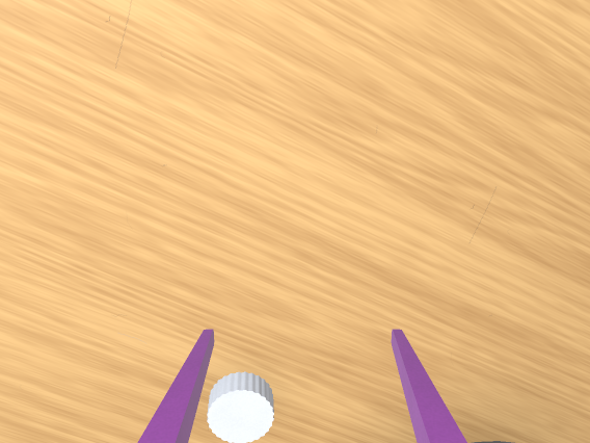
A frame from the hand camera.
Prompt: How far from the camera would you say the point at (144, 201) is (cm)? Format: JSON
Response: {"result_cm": 21.3}

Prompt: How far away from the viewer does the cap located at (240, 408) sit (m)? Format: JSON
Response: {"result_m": 0.236}

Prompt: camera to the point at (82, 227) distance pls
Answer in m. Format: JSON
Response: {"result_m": 0.215}

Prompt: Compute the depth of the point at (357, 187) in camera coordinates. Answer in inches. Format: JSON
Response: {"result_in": 8.6}

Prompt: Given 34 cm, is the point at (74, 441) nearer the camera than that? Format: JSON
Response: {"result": true}

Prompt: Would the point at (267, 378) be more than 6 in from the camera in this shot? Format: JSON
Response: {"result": true}

